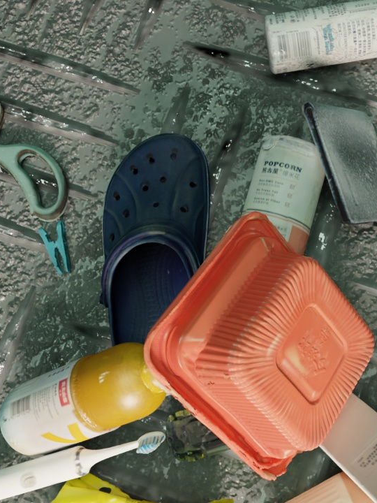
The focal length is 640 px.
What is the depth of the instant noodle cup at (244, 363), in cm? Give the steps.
Edges: (188, 281), (337, 417)
Actual size ≈ 16.3 cm
Size in the image = √((337 - 188)² + (417 - 281)²) = 202 px
Distance from the camera = focal length × actual size / size in the image = 640 × 16.3 / 202 = 51.6 cm
